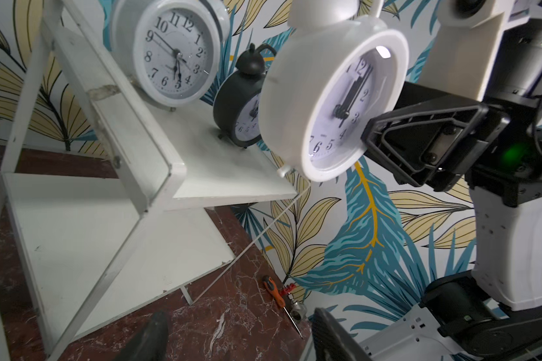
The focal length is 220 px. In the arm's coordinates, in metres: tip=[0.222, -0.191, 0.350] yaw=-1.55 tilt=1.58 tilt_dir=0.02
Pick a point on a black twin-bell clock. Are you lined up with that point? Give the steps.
Black twin-bell clock: at (238, 115)
Going straight down, the gripper lands: below the picture
Error right in the picture ≈ -0.032 m
Error up in the picture ≈ 0.208 m
Picture right, in the arm's axes = (cos(yaw), sin(yaw)) = (cos(-1.55), sin(-1.55)) = (0.021, -1.000)
Picture up, in the arm's axes = (-sin(yaw), cos(yaw)) = (1.000, 0.021)
Move = error right · picture right + error up · picture up = -0.032 · (0.021, -1.000) + 0.208 · (1.000, 0.021) = (0.207, 0.036) m
Target = tip + move = (0.222, -0.191) + (0.207, 0.036) = (0.429, -0.155) m
Length of the move = √(0.207² + 0.036²) = 0.210 m
Lined up (within 0.02 m)? 0.210 ≥ 0.02, so no
